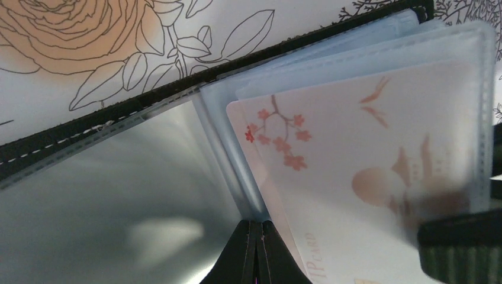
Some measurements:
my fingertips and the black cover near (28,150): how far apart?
75 millimeters
